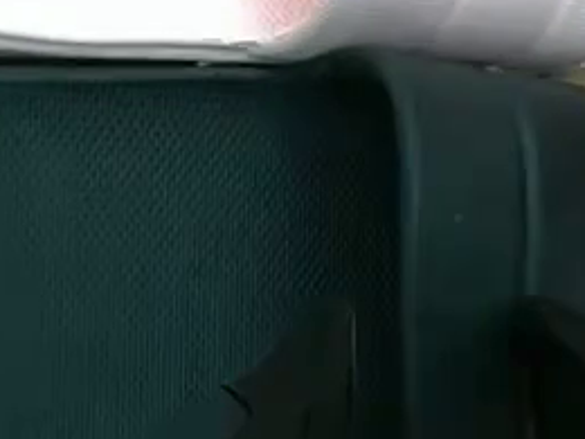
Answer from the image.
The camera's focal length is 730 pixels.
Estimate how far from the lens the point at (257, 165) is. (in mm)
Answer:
136 mm.
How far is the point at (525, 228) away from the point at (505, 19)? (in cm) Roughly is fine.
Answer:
4 cm.
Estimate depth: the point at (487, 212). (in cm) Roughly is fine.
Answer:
11 cm.
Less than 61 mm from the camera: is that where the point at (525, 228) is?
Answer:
No.
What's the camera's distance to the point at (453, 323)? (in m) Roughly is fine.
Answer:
0.11 m.
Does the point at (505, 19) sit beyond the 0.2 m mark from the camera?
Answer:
No.
